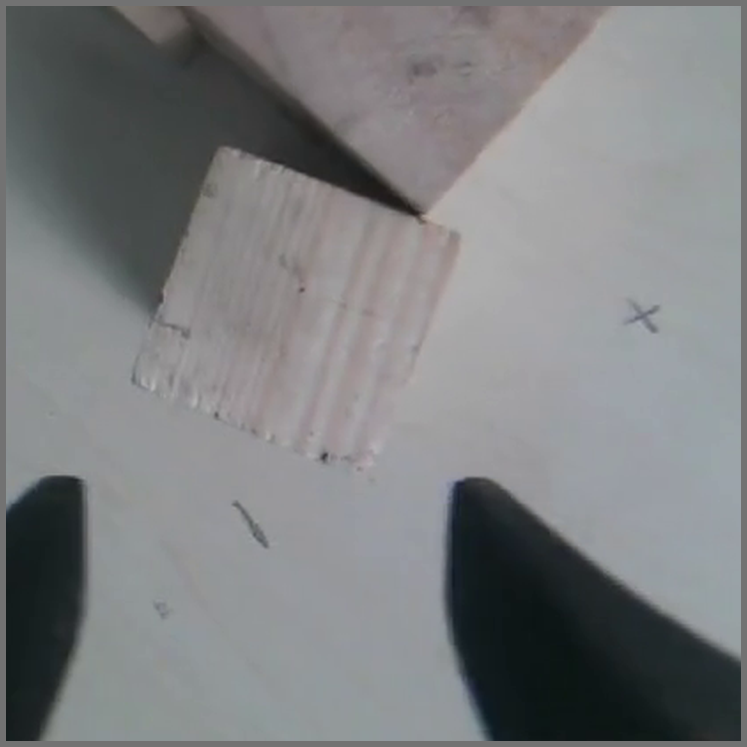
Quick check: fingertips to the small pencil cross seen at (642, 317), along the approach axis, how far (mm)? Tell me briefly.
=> Estimated 86 mm.
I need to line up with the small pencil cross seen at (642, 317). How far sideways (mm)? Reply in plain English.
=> For the small pencil cross seen at (642, 317): 86 mm to the right.
